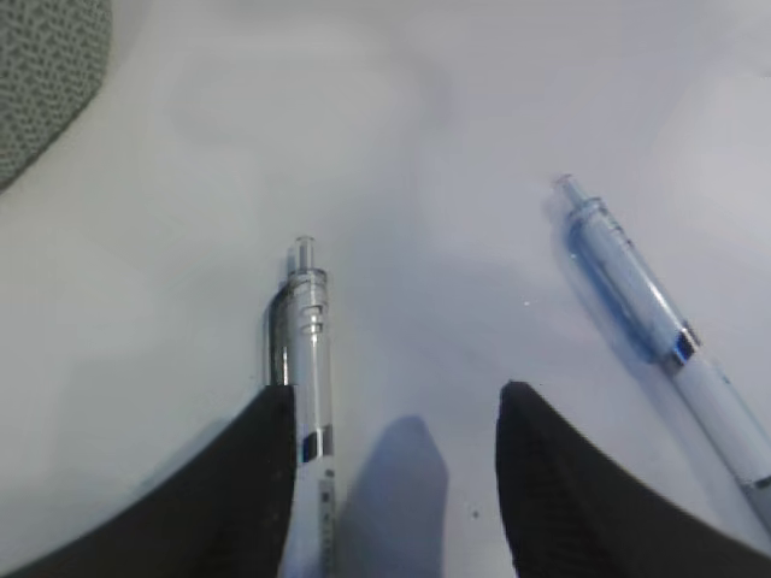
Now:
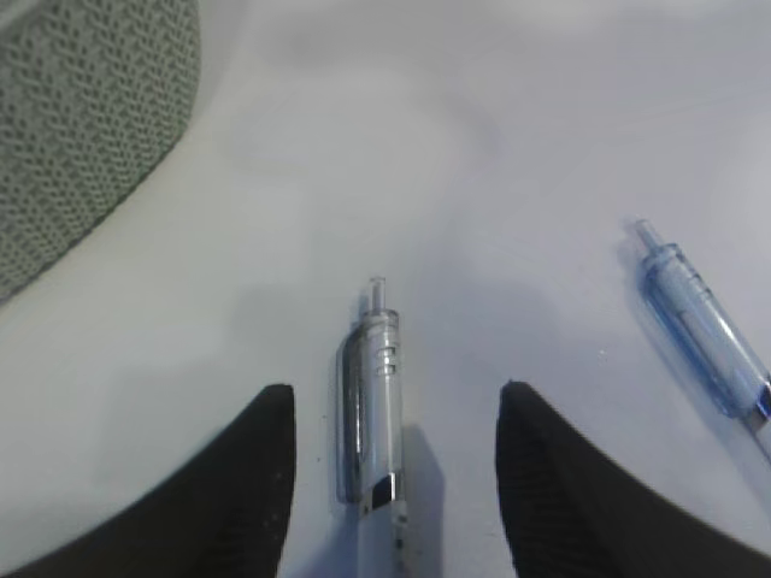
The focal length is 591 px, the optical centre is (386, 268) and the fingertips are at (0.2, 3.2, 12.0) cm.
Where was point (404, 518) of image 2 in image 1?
[331, 472]
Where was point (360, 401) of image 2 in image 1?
[287, 360]
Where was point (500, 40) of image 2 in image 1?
out of view
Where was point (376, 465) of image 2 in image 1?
[303, 422]
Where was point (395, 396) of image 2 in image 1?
[323, 354]
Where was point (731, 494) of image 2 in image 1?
[650, 435]
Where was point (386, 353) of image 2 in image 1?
[312, 311]
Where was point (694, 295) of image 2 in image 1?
[616, 247]
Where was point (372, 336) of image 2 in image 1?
[298, 295]
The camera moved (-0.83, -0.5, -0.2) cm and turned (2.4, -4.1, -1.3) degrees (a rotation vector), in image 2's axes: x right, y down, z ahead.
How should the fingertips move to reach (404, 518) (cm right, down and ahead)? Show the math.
In image 1: (331, 472)
Lens distortion: small
Corrected for the turn = (331, 472) rotated by (-2.4, 4.1, 1.3) degrees = (368, 498)
Disparity in x = 368 - 404 = -36 px
Pixels from centre = 368 - 386 = -18 px
Depth = (focal length * move right - pixels from centre * move ahead) / disparity = (591 * (-0.83) - (-18) * (-0.2)) / (-36) = (-490.53 - 3.6) / (-36) = -494.13 / (-36) = 13.7 cm
Right of the camera = (x - centre x) * depth / focal length = (404 - 386) * 13.7 / 591 = 0.4 cm
Down from the camera = (y - centre y) * depth / focal length = (518 - 268) * 13.7 / 591 = 5.8 cm
From the fingertips = (right, down, depth) - fingertips = (0.4, 5.8, 13.7) - (0.2, 3.2, 12.0) = (0.2, 2.6, 1.7) cm
Between the fingers? no
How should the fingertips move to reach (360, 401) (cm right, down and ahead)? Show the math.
In image 1: (287, 360)
Lens distortion: small
Corrected for the turn = (287, 360) rotated by (-2.4, 4.1, 1.3) degrees = (327, 383)
Disparity in x = 327 - 360 = -33 px
Pixels from centre = 327 - 386 = -59 px
Depth = (focal length * move right - pixels from centre * move ahead) / disparity = (591 * (-0.83) - (-59) * (-0.2)) / (-33) = (-490.53 - 11.8) / (-33) = -502.33 / (-33) = 15.2 cm
Right of the camera = (x - centre x) * depth / focal length = (360 - 386) * 15.2 / 591 = -0.7 cm
Down from the camera = (y - centre y) * depth / focal length = (401 - 268) * 15.2 / 591 = 3.4 cm
From the fingertips = (right, down, depth) - fingertips = (-0.7, 3.4, 15.2) - (0.2, 3.2, 12.0) = (-0.9, 0.2, 3.2) cm
Between the fingers? no
